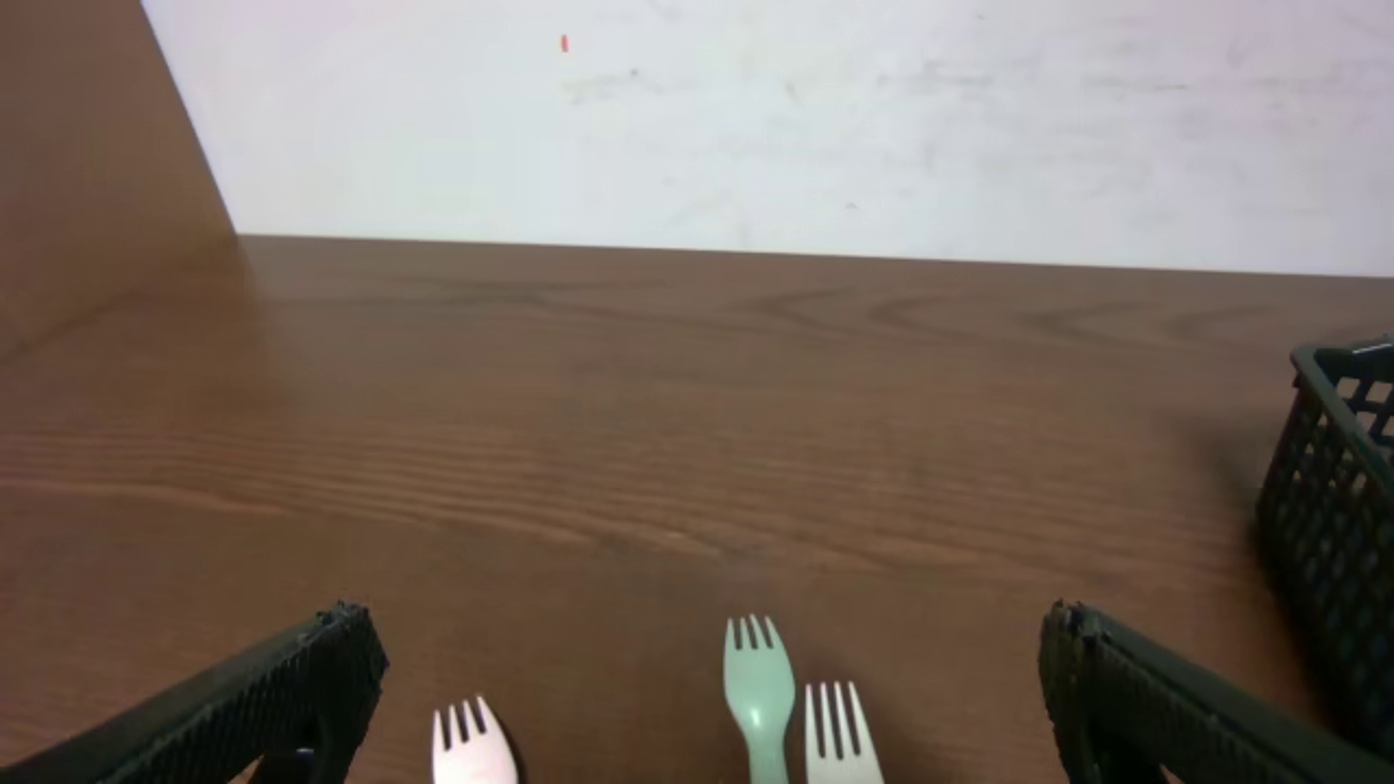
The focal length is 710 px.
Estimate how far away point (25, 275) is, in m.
0.500
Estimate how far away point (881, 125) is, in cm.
54.2
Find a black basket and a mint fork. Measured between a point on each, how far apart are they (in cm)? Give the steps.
Black basket: pixel (1329, 486), depth ~ 27.7 cm
Mint fork: pixel (756, 660), depth ~ 27.0 cm
Difference across the image ~ 23.7 cm
Depth difference = 27.7 - 27.0 = 0.7 cm
Total distance = sqrt(difference across the image**2 + depth difference**2) = sqrt(23.7**2 + 0.7**2) = 23.7 cm
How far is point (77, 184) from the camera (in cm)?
53.0
